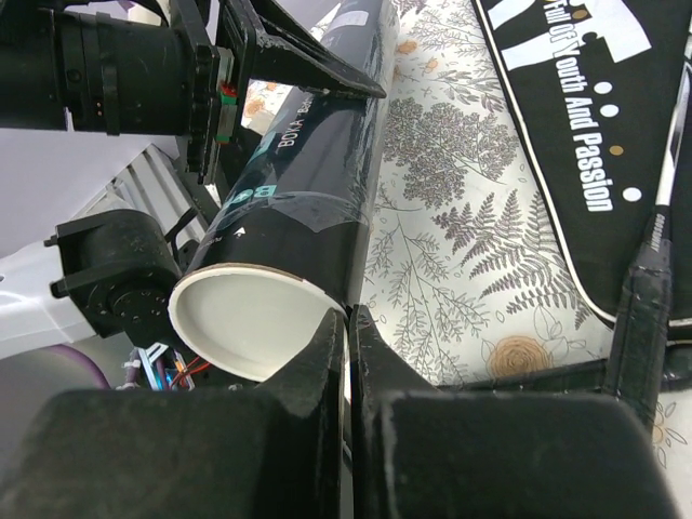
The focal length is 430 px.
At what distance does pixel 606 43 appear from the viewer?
34.0 centimetres

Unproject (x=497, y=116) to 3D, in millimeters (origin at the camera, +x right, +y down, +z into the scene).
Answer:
(131, -132, 375)

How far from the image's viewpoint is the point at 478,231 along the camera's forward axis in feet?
1.113

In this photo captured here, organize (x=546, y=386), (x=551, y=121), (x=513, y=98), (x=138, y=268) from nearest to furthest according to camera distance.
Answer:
(x=546, y=386) → (x=138, y=268) → (x=551, y=121) → (x=513, y=98)

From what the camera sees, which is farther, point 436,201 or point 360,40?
point 436,201

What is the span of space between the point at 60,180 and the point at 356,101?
19.81 inches

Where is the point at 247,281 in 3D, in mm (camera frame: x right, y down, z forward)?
(-37, 6, 152)

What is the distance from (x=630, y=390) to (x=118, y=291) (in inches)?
12.35

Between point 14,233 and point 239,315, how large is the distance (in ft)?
1.889

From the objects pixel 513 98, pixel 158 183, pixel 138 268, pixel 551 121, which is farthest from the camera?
pixel 158 183

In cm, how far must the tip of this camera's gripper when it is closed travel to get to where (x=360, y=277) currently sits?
2.1

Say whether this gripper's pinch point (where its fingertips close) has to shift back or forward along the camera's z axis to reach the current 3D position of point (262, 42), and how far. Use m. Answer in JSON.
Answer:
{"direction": "forward", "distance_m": 0.037}

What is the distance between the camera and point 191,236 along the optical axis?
47.5 cm

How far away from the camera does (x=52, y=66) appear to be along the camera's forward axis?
189mm

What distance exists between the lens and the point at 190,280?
0.142 m

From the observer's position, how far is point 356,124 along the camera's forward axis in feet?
0.702

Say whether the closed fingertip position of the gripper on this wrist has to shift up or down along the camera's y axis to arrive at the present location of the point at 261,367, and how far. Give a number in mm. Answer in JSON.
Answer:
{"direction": "down", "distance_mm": 23}

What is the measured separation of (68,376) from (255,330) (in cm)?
42.1

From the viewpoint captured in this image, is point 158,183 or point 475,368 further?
point 158,183

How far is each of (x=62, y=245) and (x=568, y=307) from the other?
0.354 metres

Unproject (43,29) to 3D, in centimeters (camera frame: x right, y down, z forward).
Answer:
(-13.6, -10.4, 18.5)

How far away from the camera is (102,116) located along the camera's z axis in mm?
209

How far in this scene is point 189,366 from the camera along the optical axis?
391 millimetres

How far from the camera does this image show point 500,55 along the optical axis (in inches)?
15.02

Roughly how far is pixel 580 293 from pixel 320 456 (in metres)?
0.271

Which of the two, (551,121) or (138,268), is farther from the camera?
(551,121)

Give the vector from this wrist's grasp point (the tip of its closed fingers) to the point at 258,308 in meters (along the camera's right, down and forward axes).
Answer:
(-0.033, -0.002, 0.012)
